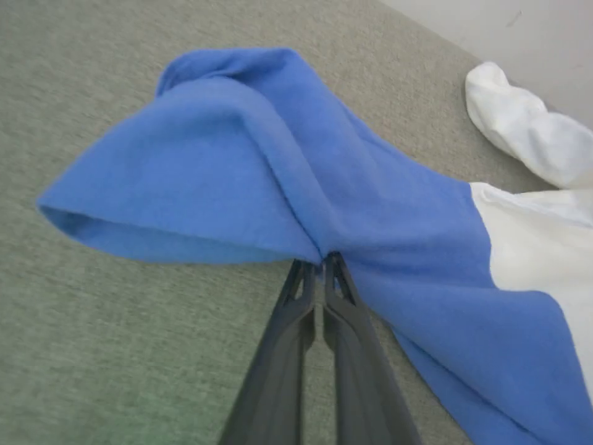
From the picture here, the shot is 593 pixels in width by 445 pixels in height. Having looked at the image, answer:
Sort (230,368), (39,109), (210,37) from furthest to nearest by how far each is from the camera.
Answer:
(210,37) > (39,109) > (230,368)

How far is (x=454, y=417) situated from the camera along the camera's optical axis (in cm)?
12.4

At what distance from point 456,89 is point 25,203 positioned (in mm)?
233

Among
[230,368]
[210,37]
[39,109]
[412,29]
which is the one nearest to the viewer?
[230,368]

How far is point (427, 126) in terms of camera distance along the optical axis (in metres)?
0.170

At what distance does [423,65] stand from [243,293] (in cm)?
18.0

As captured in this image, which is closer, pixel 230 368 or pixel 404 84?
pixel 230 368

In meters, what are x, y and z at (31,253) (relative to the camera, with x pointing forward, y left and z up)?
(0.112, 0.092, -0.011)

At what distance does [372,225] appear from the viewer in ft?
0.415

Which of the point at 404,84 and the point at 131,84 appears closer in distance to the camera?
the point at 131,84

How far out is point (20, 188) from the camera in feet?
0.389

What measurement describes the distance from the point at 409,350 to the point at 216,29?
0.185 m

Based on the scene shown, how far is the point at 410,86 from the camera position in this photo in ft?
0.580

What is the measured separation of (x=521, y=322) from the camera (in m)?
0.131

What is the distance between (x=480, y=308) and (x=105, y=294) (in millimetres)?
149

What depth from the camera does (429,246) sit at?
133 mm

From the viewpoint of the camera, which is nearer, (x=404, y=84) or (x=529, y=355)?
(x=529, y=355)

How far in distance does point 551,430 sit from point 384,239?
0.116m

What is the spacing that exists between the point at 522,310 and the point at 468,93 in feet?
0.451

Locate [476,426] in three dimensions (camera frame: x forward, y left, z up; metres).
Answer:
(0.123, -0.078, -0.089)

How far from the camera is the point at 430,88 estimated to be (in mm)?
182

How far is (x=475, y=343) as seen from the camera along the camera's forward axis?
125 mm

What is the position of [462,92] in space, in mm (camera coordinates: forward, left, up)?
(190, -112, 88)
